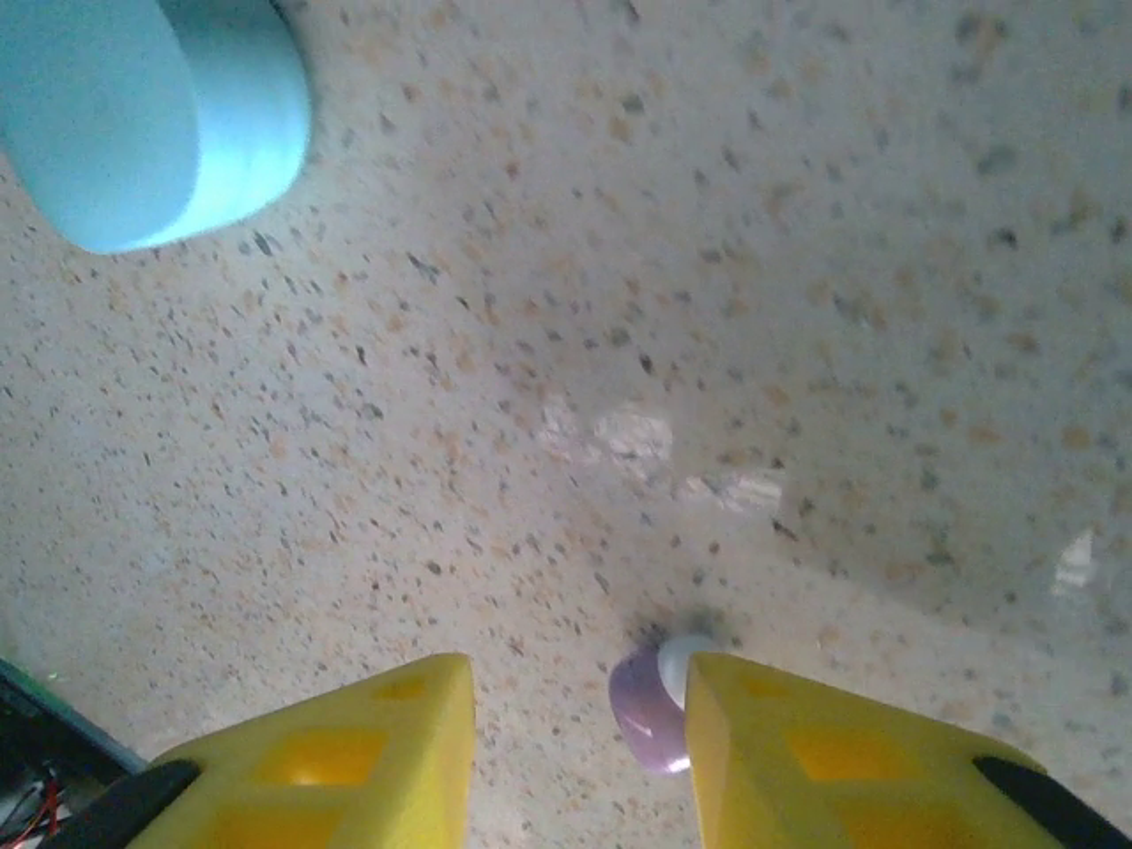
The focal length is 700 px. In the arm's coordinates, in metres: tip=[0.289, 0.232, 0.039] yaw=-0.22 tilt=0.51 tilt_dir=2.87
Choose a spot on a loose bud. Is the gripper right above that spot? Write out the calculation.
Loose bud: at (648, 717)
Going straight down, the gripper lands at: (665, 568)
Gap right in the picture ≈ 0.003 m
Gap up in the picture ≈ -0.021 m
Picture right, in the arm's axes = (cos(yaw), sin(yaw)) = (cos(-0.22), sin(-0.22)) = (0.976, -0.218)
Picture up, in the arm's axes = (-sin(yaw), cos(yaw)) = (0.218, 0.976)
Move = gap right * picture right + gap up * picture up = 0.003 * (0.976, -0.218) + (-0.021) * (0.218, 0.976) = (-0.002, -0.021) m
New position = tip + move = (0.289, 0.232) + (-0.002, -0.021) = (0.287, 0.211) m
Distance to move = sqrt((-0.002)^2 + (-0.021)^2) = 0.021 m
Lined up (within 0.02 m)? 0.021 >= 0.02, so no
